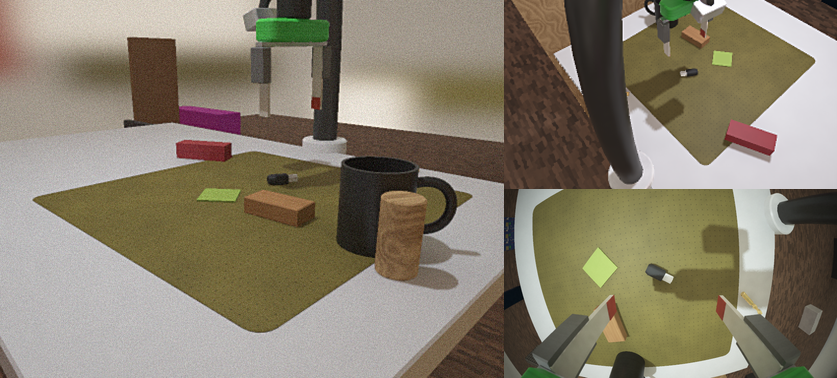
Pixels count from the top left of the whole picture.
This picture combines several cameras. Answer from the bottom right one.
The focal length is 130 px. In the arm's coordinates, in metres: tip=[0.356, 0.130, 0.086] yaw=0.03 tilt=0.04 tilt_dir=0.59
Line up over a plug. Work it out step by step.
Plug: pixel (659, 273)
Going straight down, the gripper lands at: (664, 279)
Offset right in the picture ≈ -0.009 m
Offset up in the picture ≈ 0.009 m
Picture right, in the arm's axes = (cos(yaw), sin(yaw)) = (cos(0.03), sin(0.03)) = (1.000, 0.030)
Picture up, in the arm's axes = (-sin(yaw), cos(yaw)) = (-0.030, 1.000)
Move = offset right · picture right + offset up · picture up = -0.009 · (1.000, 0.030) + 0.009 · (-0.030, 1.000) = (-0.009, 0.009) m
Goal = tip + move = (0.356, 0.130) + (-0.009, 0.009) = (0.347, 0.139) m
Distance to move = √((-0.009)² + 0.009²) = 0.013 m
Lined up already (within 0.02 m)? 0.013 < 0.02, so yes
